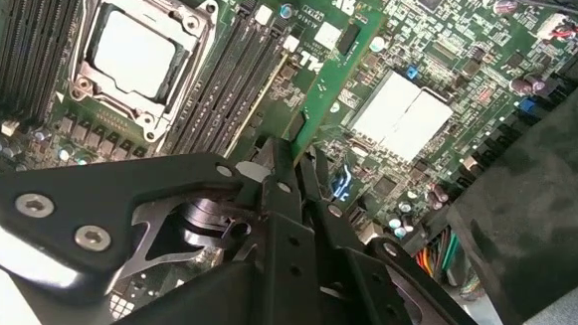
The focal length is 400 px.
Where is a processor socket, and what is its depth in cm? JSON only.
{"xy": [143, 46], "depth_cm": 23.7}
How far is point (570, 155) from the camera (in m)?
0.18
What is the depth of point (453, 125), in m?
0.24
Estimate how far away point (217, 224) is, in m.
0.12
